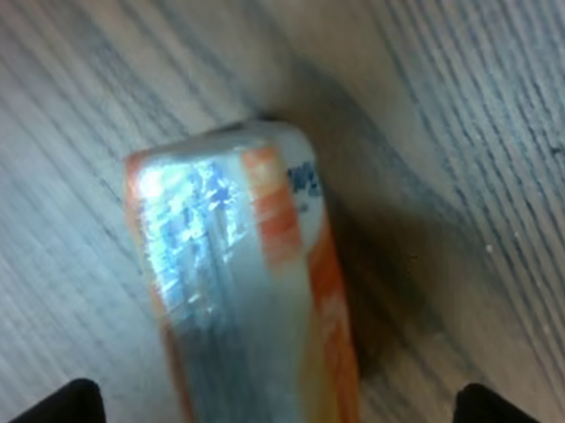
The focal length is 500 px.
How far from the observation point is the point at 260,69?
12.2cm

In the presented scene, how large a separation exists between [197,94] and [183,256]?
0.183 feet

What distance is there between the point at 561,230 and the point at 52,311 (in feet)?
0.47

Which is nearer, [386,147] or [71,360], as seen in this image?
[386,147]

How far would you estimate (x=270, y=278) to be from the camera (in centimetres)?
8.5

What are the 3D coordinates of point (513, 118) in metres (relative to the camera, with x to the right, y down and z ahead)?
(0.054, -0.022, 0.116)

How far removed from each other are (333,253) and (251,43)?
0.180ft

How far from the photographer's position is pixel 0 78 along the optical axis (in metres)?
0.13

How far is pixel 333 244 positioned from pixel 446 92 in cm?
4.5

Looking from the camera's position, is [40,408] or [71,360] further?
[71,360]

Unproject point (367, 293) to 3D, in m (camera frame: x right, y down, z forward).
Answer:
(0.023, 0.022, 0.133)

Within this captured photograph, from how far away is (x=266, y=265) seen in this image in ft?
0.28

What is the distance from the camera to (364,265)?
0.13 meters

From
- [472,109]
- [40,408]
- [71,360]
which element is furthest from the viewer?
[71,360]

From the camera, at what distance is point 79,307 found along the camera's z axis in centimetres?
14.8

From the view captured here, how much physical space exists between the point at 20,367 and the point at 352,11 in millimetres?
144

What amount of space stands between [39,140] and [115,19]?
40 millimetres

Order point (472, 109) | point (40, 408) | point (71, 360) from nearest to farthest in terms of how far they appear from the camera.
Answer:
point (40, 408), point (472, 109), point (71, 360)

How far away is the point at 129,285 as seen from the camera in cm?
14.3

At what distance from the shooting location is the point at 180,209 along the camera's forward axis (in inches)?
3.27

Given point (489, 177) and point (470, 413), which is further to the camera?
point (489, 177)

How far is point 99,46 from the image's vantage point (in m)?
0.13

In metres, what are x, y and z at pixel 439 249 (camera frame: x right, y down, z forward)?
(0.040, 0.010, 0.127)
